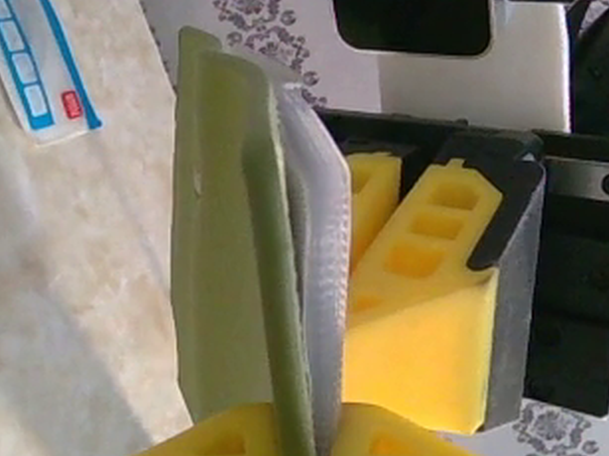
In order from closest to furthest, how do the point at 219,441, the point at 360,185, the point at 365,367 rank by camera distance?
the point at 219,441 → the point at 365,367 → the point at 360,185

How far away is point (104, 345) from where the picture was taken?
1.532ft

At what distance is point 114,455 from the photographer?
44.7cm

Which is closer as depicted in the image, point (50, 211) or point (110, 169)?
point (50, 211)

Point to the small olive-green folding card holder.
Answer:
(211, 240)

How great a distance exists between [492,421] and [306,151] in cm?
9.6

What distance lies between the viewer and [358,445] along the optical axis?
82mm

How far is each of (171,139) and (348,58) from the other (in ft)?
0.606

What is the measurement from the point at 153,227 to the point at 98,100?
0.099m

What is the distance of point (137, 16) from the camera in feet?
2.103

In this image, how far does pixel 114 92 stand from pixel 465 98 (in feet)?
1.342

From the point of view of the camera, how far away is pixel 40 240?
17.21 inches

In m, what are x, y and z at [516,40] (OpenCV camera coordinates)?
(0.052, -0.046, 0.190)

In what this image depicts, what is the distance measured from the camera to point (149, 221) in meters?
0.563

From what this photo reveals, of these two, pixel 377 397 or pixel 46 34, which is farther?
pixel 46 34

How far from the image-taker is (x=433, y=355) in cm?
14.3

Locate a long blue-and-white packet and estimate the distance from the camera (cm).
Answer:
[2,2], 45.6 cm

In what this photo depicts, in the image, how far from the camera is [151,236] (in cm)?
56.0

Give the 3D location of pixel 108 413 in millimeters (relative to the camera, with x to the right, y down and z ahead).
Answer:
(-112, 105, 453)
